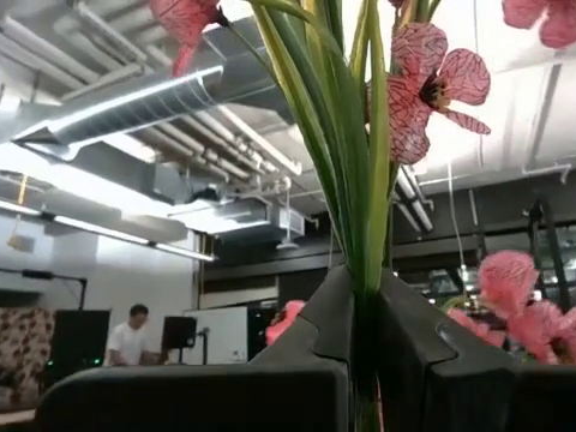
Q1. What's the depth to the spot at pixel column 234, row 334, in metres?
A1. 4.44m

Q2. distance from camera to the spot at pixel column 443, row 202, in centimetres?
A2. 460cm

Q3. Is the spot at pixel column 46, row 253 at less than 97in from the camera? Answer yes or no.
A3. No

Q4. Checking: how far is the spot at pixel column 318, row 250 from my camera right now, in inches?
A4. 201in

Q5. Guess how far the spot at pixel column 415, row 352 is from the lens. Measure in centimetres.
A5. 6cm

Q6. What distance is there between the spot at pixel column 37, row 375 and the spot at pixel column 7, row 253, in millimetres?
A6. 1352mm

